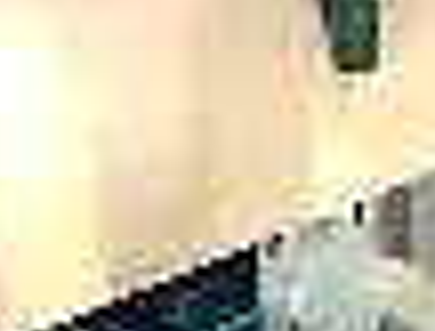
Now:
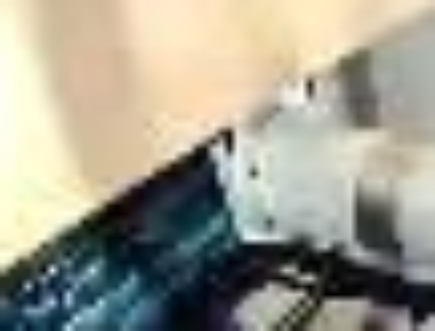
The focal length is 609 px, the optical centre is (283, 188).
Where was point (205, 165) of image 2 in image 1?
[245, 266]
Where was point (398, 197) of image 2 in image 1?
out of view
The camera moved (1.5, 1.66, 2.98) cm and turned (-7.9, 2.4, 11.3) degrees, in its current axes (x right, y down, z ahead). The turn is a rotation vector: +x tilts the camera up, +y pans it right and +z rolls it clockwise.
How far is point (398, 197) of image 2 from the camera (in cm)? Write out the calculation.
Same point in image 1: out of view, so can't triangulate
Estimated depth ≈ 43.2 cm
